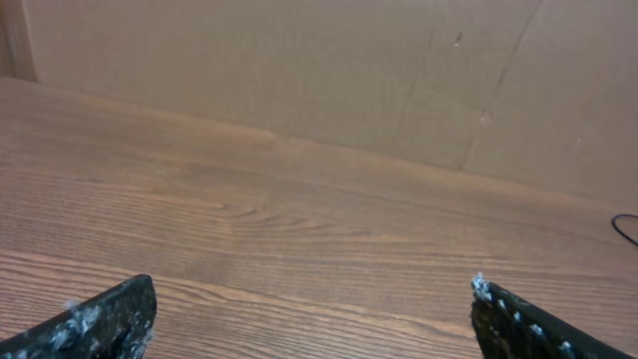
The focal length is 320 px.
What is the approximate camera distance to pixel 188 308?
0.27 m

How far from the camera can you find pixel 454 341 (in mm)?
294

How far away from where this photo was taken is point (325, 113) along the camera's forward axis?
603 mm

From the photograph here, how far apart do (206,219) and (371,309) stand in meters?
0.20

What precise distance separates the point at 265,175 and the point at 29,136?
323 millimetres

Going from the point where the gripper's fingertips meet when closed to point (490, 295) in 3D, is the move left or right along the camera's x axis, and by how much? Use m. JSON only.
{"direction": "right", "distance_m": 0.048}

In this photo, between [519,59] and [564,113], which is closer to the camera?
[519,59]

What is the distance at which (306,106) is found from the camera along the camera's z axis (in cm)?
59.8

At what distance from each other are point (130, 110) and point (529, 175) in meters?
0.77

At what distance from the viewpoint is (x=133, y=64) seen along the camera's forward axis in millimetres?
573

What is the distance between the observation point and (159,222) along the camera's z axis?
1.134 ft

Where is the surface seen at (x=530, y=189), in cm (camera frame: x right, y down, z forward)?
(41.5, 1.9, 63.3)

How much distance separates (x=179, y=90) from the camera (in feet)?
1.94

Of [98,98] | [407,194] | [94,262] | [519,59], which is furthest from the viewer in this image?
[98,98]

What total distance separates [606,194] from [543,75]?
0.32 meters

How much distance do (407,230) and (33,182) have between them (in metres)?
0.45

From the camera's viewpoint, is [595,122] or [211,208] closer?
[211,208]

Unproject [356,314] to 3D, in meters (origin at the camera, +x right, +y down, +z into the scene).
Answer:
(0.033, 0.124, 0.298)

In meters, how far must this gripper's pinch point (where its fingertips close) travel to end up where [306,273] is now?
0.24

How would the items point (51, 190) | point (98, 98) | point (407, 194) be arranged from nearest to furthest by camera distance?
1. point (51, 190)
2. point (407, 194)
3. point (98, 98)

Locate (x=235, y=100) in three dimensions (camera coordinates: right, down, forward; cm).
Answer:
(-15.5, -14.7, 59.6)

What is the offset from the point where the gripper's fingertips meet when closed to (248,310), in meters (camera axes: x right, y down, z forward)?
(-0.060, 0.078, 0.183)

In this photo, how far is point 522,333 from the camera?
7.5 cm

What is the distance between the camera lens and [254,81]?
0.58 metres

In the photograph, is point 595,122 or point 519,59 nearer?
point 519,59

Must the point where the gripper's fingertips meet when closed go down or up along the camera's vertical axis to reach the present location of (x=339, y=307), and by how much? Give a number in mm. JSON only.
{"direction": "down", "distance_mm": 85}
